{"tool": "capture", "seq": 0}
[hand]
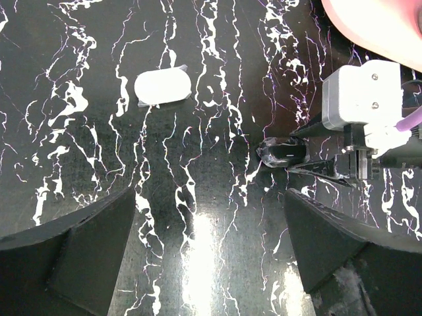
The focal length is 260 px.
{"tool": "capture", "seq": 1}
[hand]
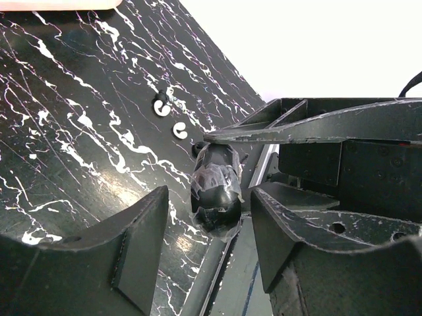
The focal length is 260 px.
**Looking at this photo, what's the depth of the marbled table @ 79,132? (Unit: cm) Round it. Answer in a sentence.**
The depth at the marbled table @ 79,132 is 33 cm.

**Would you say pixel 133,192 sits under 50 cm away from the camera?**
Yes

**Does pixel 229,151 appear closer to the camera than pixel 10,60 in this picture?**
Yes

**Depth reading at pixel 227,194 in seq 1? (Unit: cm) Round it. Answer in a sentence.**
From where the picture was taken, pixel 227,194 in seq 1 is about 12 cm away.

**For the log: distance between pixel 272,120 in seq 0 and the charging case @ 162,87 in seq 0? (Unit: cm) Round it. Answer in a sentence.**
In the real scene, pixel 272,120 in seq 0 and the charging case @ 162,87 in seq 0 are separated by 15 cm, point to point.

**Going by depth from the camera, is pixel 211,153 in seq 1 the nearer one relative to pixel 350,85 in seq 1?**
Yes

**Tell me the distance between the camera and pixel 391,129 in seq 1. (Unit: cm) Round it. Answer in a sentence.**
Pixel 391,129 in seq 1 appears at a camera distance of 14 cm.

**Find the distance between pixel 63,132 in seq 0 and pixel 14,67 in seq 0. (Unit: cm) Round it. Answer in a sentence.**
The estimated distance from pixel 14,67 in seq 0 to pixel 63,132 in seq 0 is 9 cm.

